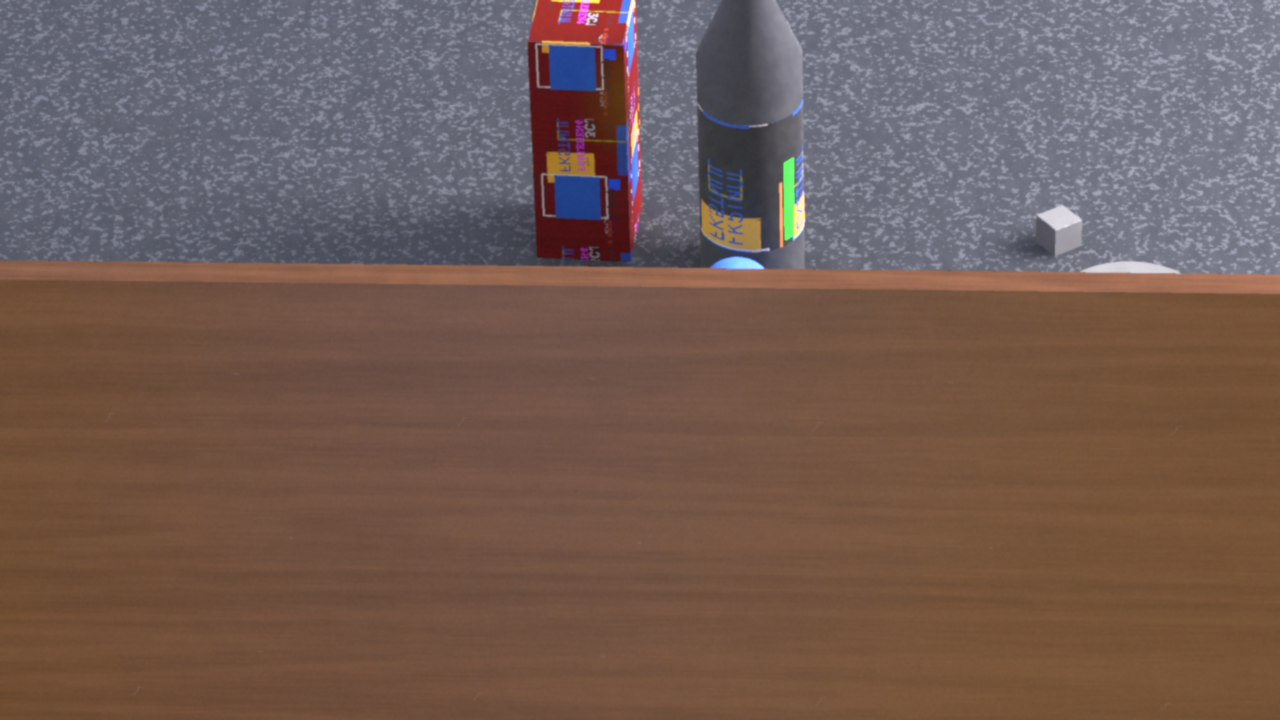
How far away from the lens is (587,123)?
158.70 inches

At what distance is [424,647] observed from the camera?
3494 mm

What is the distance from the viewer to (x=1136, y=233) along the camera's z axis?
4.113 meters

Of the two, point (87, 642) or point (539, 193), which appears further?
point (539, 193)

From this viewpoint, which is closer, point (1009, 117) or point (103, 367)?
point (103, 367)

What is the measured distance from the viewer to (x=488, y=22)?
4.368 m

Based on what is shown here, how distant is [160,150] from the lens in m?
4.235

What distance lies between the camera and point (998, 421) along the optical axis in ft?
11.039

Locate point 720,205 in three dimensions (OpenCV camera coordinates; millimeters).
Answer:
(58, -111, 4021)

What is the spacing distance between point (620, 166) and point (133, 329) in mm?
758

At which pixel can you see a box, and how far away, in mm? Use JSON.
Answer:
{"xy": [585, 128], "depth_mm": 4034}

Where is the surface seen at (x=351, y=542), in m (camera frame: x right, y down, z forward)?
(-0.178, 0.113, 3.447)

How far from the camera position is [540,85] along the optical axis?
13.176 feet

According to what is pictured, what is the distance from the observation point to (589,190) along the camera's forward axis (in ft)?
13.338

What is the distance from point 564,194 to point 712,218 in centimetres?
11.5

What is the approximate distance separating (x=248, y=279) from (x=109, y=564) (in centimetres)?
23.9

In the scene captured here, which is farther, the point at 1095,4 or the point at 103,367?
the point at 1095,4

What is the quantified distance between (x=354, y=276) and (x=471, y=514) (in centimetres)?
18.4
